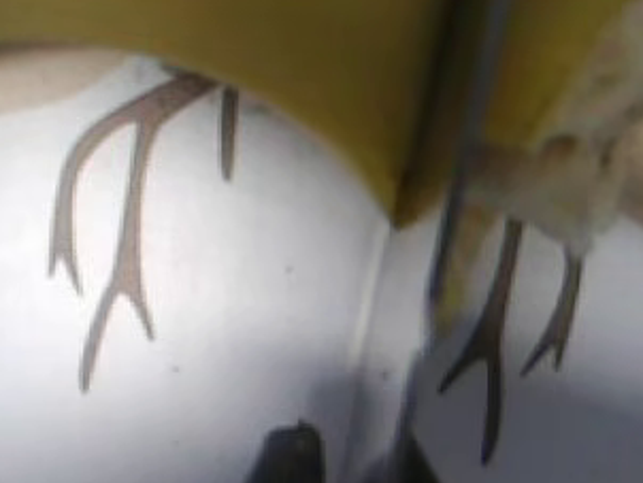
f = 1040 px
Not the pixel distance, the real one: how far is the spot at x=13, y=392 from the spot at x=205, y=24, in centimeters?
Roughly 5.9 cm in a straight line.
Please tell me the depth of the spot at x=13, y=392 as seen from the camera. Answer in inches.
Close to 5.3 in.
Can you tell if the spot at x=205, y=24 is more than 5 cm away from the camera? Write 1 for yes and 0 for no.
1
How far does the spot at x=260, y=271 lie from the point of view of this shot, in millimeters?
Close to 134 mm.
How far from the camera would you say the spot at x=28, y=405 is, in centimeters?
It's 13.6 cm away.
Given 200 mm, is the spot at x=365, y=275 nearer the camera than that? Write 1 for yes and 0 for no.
1
